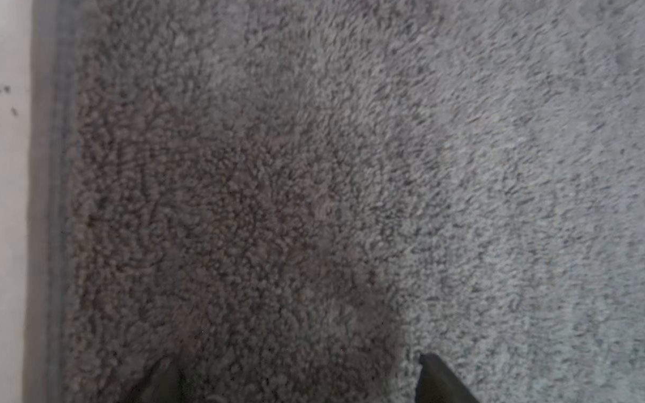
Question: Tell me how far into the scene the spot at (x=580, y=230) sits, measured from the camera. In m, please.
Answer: 0.135

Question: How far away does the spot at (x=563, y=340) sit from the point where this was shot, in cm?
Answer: 13.4

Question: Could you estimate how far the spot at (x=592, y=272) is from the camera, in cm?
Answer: 13.8

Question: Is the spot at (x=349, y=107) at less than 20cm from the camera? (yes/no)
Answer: yes

